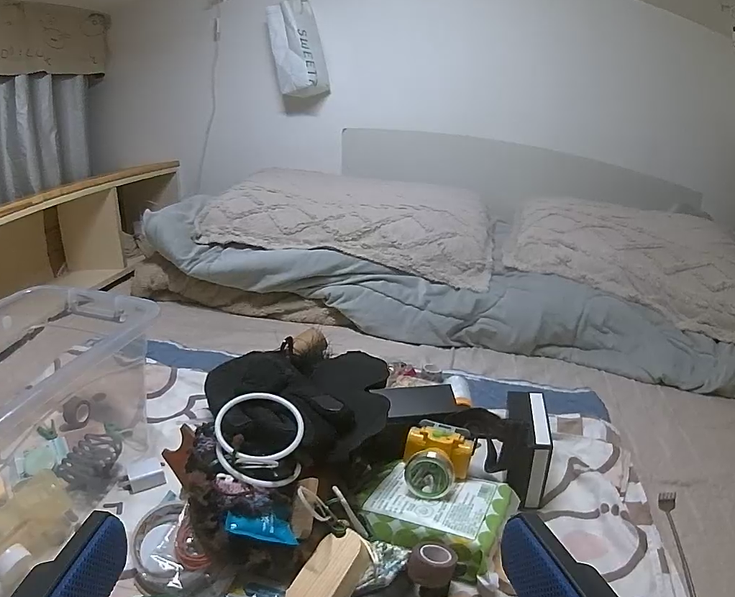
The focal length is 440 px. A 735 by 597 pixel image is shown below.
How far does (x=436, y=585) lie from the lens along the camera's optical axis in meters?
0.304

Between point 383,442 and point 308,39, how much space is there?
1.112m

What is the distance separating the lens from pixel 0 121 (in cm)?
82.2

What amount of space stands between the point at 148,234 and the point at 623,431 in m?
0.971

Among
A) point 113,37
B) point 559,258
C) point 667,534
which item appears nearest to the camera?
point 667,534

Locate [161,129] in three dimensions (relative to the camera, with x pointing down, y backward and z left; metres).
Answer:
(-0.574, -1.258, 0.633)

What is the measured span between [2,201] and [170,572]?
1.133 metres

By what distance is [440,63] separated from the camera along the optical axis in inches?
43.45

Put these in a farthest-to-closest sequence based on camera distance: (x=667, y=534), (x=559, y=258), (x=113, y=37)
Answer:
(x=113, y=37) > (x=559, y=258) > (x=667, y=534)

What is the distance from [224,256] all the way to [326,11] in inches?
31.30

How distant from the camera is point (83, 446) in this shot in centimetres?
36.2

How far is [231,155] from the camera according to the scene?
4.166ft

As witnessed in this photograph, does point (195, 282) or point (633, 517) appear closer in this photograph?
point (633, 517)

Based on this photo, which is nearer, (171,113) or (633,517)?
(633,517)

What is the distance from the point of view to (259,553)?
0.297m

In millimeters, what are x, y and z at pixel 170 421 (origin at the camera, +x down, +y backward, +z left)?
(160, -544, 267)

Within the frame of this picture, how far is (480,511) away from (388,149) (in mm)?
1034

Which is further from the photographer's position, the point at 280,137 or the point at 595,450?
the point at 280,137

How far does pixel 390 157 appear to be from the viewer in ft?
3.956

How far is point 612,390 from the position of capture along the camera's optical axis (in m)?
0.681

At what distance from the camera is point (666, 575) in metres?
0.297

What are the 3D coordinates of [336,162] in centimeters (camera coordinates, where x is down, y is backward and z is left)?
(-39.5, -124.2, 8.1)

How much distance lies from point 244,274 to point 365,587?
27.49 inches
